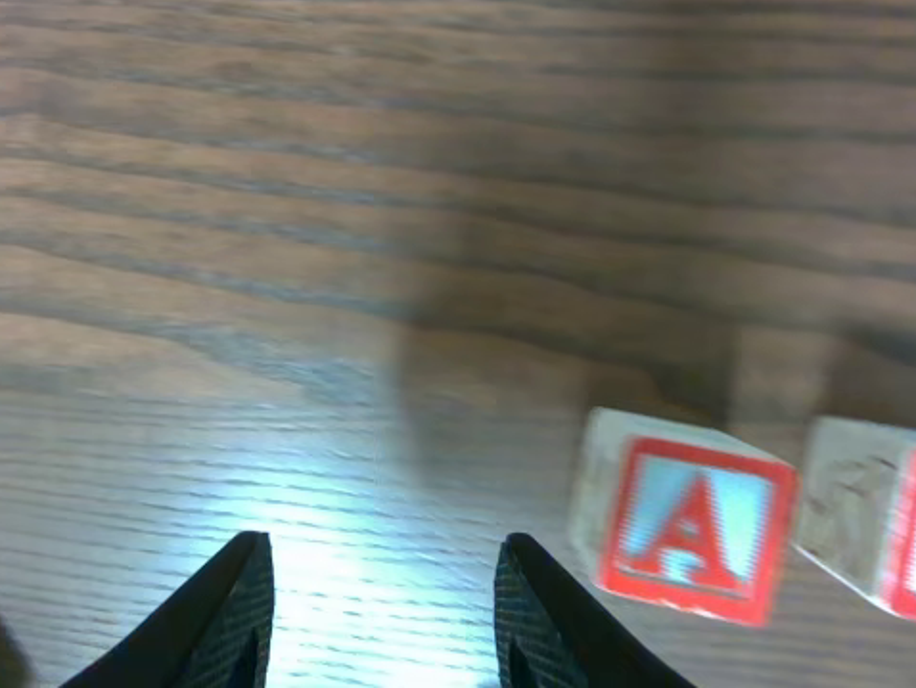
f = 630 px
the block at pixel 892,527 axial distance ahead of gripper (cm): 1.1
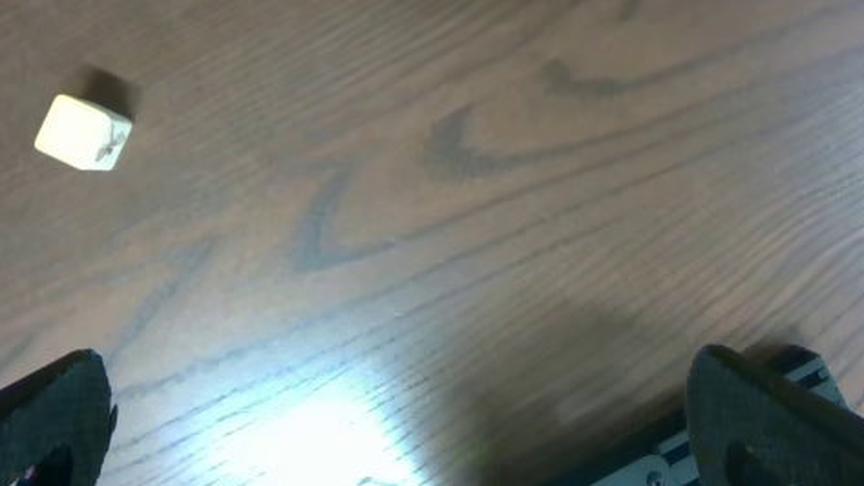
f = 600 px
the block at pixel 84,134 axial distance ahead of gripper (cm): 20.5
